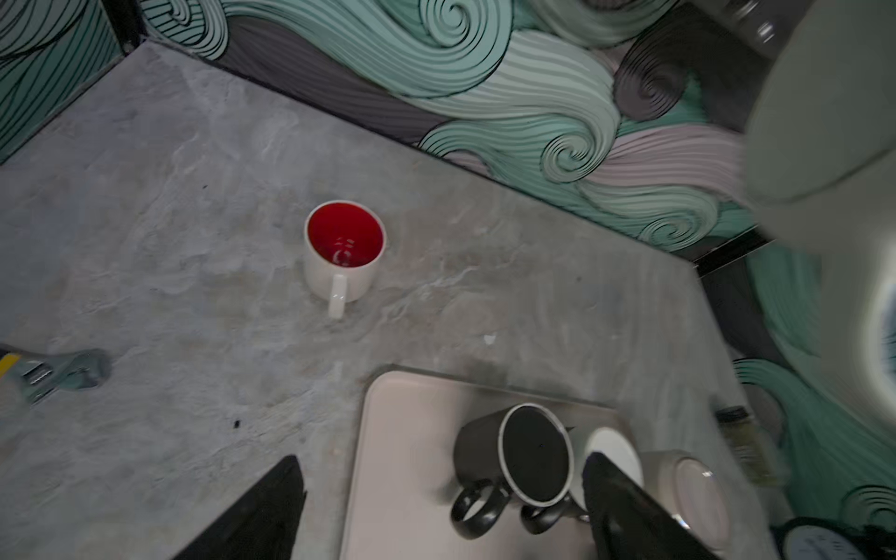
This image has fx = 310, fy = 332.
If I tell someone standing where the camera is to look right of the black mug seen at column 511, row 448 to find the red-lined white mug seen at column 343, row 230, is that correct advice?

no

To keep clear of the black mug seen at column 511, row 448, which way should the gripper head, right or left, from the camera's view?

left

